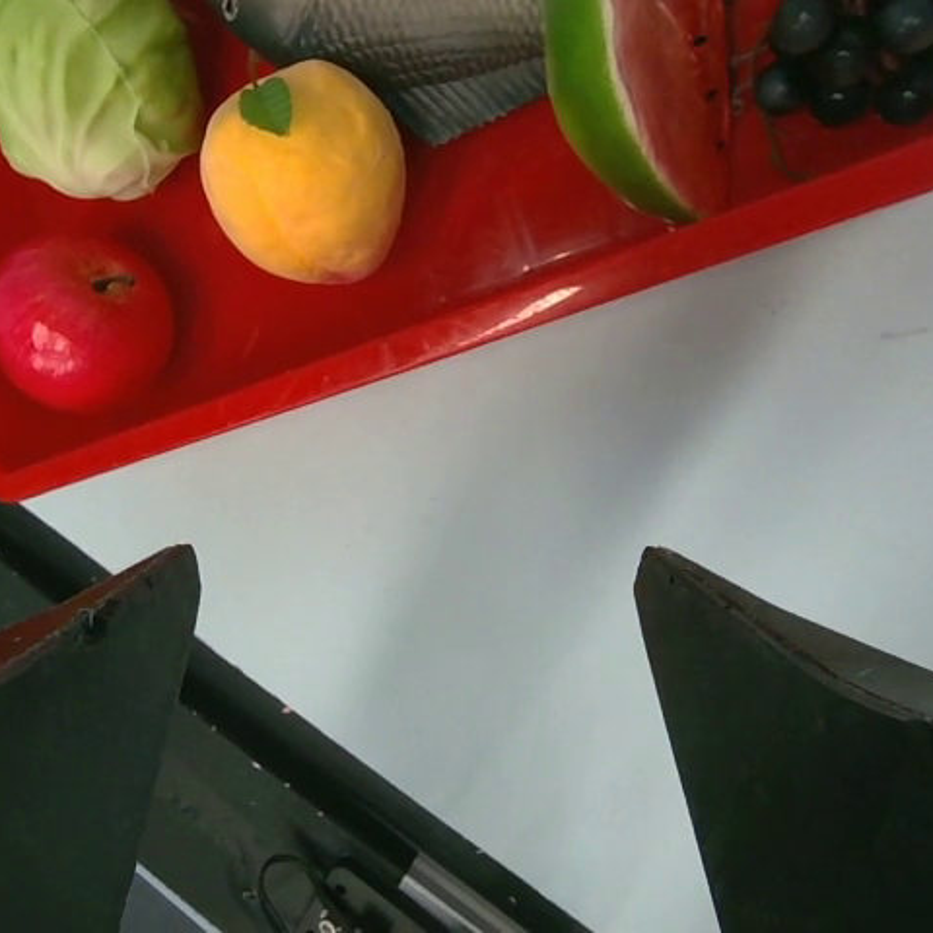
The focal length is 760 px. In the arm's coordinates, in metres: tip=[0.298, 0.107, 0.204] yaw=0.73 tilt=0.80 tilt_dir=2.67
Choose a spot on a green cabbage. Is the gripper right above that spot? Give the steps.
Green cabbage: at (84, 86)
Going straight down, the gripper lands at: (574, 445)
Offset right in the picture ≈ -0.176 m
Offset up in the picture ≈ 0.141 m
Picture right, in the arm's axes = (cos(yaw), sin(yaw)) = (cos(0.73), sin(0.73)) = (0.745, 0.667)
Picture up, in the arm's axes = (-sin(yaw), cos(yaw)) = (-0.667, 0.745)
Move = offset right × picture right + offset up × picture up = -0.176 × (0.745, 0.667) + 0.141 × (-0.667, 0.745) = (-0.225, -0.012) m
New position = tip + move = (0.298, 0.107) + (-0.225, -0.012) = (0.073, 0.095) m
Length of the move = √((-0.225)² + (-0.012)²) = 0.225 m
Lined up (within 0.02 m)? 0.225 ≥ 0.02, so no
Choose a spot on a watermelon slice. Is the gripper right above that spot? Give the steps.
Watermelon slice: at (636, 67)
Going straight down, the gripper lands at: (574, 445)
Offset right in the picture ≈ 0.027 m
Offset up in the picture ≈ 0.132 m
Picture right, in the arm's axes = (cos(yaw), sin(yaw)) = (cos(0.73), sin(0.73)) = (0.745, 0.667)
Picture up, in the arm's axes = (-sin(yaw), cos(yaw)) = (-0.667, 0.745)
Move = offset right × picture right + offset up × picture up = 0.027 × (0.745, 0.667) + 0.132 × (-0.667, 0.745) = (-0.068, 0.116) m
New position = tip + move = (0.298, 0.107) + (-0.068, 0.116) = (0.230, 0.223) m
Length of the move = √((-0.068)² + 0.116²) = 0.134 m
Lined up (within 0.02 m)? 0.134 ≥ 0.02, so no
